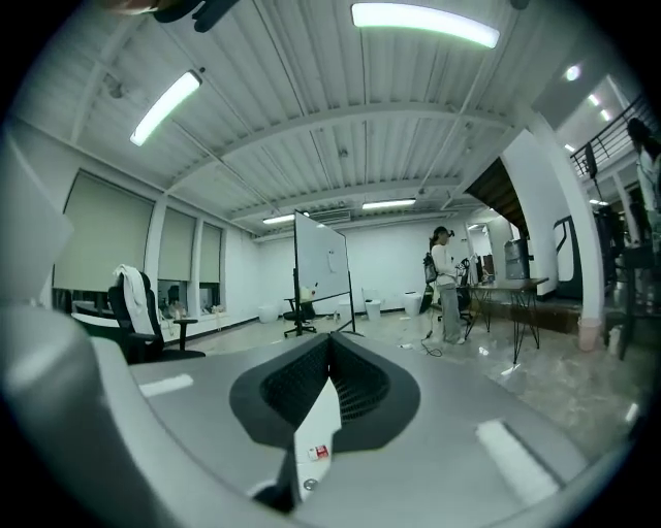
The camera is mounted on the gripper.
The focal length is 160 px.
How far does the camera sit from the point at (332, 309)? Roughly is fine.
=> approximately 4.1 metres
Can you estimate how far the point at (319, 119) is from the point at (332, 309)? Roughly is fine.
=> approximately 4.0 metres
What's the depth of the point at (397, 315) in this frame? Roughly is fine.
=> approximately 3.6 metres
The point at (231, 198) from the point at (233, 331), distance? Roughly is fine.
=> approximately 3.0 metres
